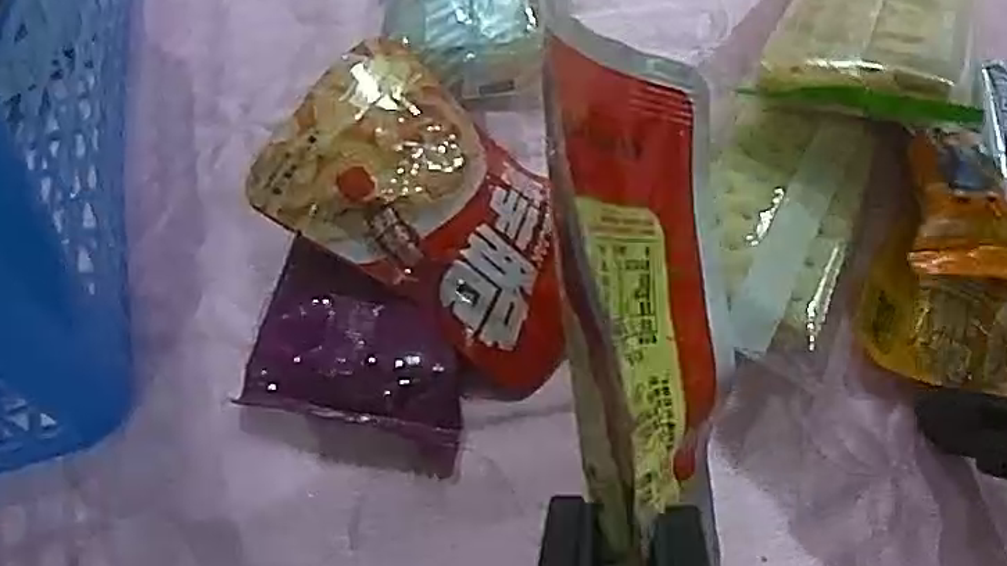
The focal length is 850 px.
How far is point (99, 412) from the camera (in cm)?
15.7
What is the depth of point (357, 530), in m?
0.161
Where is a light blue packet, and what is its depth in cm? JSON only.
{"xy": [468, 10], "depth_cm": 21.2}
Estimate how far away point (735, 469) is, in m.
0.178
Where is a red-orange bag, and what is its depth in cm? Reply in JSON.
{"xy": [412, 204], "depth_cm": 17.9}
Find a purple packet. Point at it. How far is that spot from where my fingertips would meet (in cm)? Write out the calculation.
Where the fingertips would meet: at (617, 522), depth: about 13.1 cm
Purple packet: at (350, 350), depth: about 17.4 cm
Ahead = object depth - fingertip depth = 17.4 - 13.1 = 4.3 cm
Right of the fingertips: about -5.7 cm
Down from the fingertips: about -2.4 cm
Total distance = sqrt(ahead^2 + right^2 + down^2) = sqrt(4.3^2 + (-5.7)^2 + (-2.4)^2) = 7.5 cm
